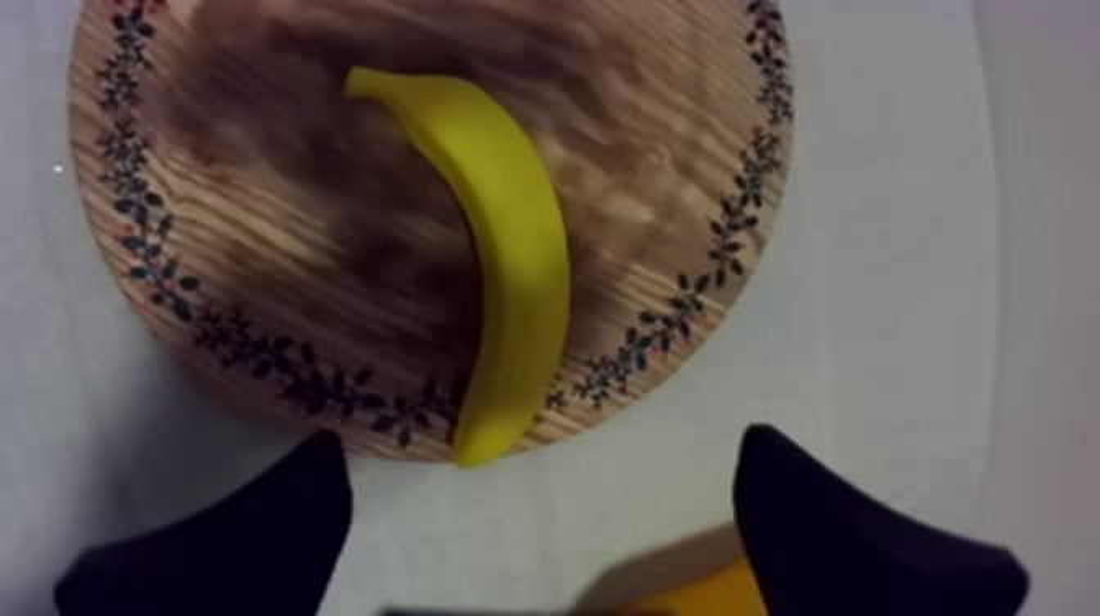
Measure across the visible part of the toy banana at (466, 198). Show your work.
True size ~ 12.5 cm
Endpoints: (430, 76), (532, 423)
Size in pixels = sqrt((532 - 430)**2 + (423 - 76)**2) = 362 px
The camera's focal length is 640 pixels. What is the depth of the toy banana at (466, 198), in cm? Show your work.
Depth = focal length * true size / size in pixels = 640 * 12.5 / 362 = 22.1 cm
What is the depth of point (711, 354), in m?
0.289
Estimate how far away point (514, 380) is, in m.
0.213
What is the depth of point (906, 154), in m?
0.324
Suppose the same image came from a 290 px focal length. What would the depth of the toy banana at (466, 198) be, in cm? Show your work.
Depth = focal length * true size / size in pixels = 290 * 12.5 / 362 = 10.0 cm
